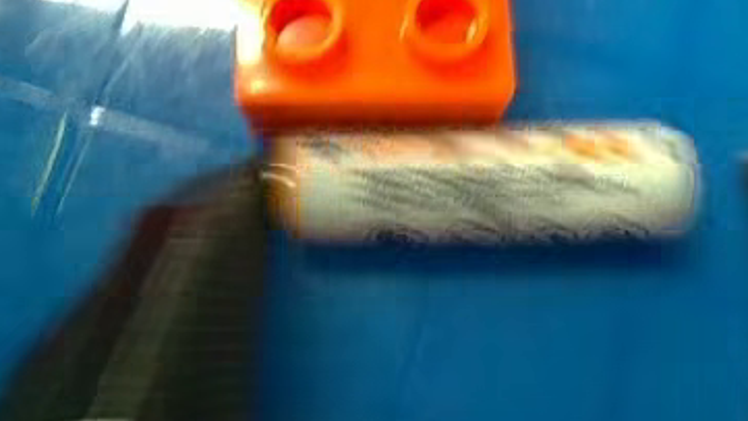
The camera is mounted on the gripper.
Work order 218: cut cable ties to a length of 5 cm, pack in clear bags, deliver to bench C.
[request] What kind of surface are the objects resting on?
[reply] A shiny blue surface
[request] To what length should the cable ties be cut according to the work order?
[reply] The cable ties should be cut to a length of 5 cm.
[request] The battery @ <479, 181> — real length? Use millimeters. Roughly is fine. Spell it out.
[reply] Forty-nine millimetres
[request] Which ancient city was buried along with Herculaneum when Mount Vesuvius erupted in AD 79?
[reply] The city of Pompeii was buried along with Herculaneum.
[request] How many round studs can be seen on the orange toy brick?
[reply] Two round studs can be seen on the orange toy brick.
[request] Tell me how far into the scene the battery @ <479, 181> sits, measured from the camera. Use millimeters. Roughly is fine. Spell it out.
[reply] Ninety-one millimetres
[request] check: width of the battery @ <479, 181> < 30 millimetres? Return a boolean.
[reply] True
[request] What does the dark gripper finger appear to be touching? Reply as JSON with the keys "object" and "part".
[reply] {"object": "white cylinder with printed markings", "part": "left end"}
